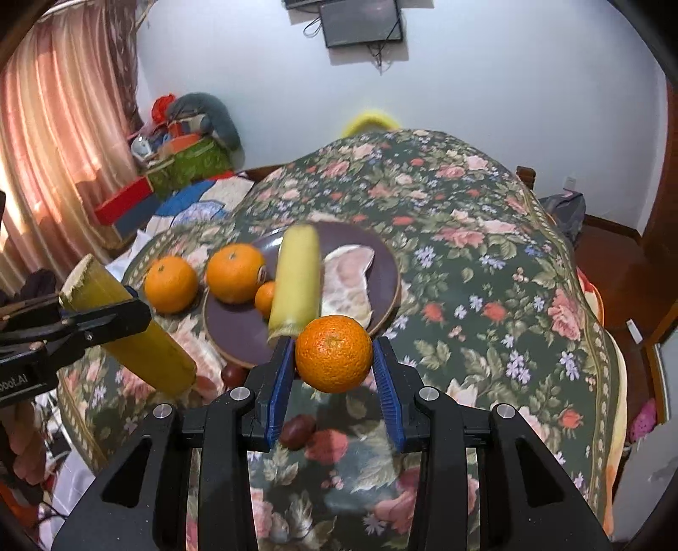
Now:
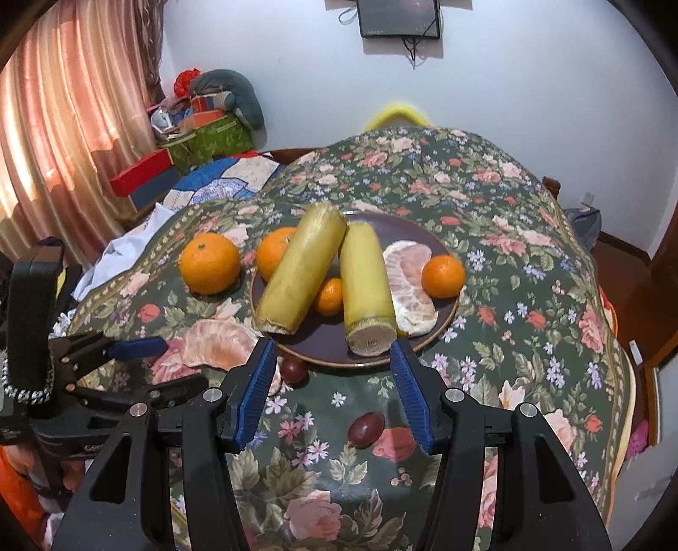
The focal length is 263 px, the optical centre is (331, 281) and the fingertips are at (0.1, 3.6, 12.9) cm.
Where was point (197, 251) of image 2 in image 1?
[157, 274]
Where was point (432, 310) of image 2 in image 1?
[366, 311]
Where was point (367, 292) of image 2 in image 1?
[290, 298]
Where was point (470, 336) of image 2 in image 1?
[412, 335]
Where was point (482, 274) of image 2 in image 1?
[430, 270]
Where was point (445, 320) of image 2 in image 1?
[380, 320]
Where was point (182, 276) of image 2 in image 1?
[147, 298]
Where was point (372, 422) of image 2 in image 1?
[300, 424]
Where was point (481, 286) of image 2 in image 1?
[427, 283]
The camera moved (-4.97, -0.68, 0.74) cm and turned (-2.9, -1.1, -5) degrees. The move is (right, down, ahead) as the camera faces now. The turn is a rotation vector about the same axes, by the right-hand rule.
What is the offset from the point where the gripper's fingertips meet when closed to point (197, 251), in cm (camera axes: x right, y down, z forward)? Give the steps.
In image 1: (157, 274)
Lens distortion: too large to triangulate
Estimated depth ≈ 23.3 cm
Right of the camera ≈ -13.2 cm
Down from the camera ≈ -2.9 cm
From the fingertips = (right, down, depth) - fingertips = (-13.2, -2.9, 23.3) - (0.1, 3.6, 12.9) = (-13.3, -6.5, 10.4) cm
Between the fingers? no
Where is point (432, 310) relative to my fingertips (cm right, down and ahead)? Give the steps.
In image 1: (366, 311)
Lens distortion: too large to triangulate
Estimated depth ≈ 19.2 cm
Right of the camera ≈ 7.8 cm
Down from the camera ≈ 2.3 cm
From the fingertips = (right, down, depth) - fingertips = (7.8, 2.3, 19.2) - (0.1, 3.6, 12.9) = (7.7, -1.3, 6.3) cm
Between the fingers? no
